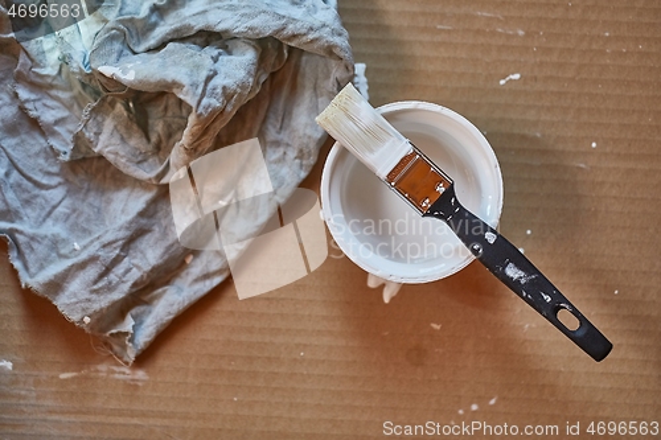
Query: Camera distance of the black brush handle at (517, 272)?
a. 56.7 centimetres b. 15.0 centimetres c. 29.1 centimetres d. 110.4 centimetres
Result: a
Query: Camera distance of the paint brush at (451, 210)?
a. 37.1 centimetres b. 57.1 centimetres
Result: b
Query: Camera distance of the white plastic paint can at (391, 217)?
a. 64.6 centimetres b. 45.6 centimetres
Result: a
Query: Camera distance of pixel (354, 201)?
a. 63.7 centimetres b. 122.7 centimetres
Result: a
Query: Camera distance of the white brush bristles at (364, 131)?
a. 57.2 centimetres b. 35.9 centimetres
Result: a
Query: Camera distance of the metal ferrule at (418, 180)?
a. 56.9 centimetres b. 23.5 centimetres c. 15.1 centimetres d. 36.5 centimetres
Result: a
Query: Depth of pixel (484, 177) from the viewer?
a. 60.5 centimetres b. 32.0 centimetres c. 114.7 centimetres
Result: a
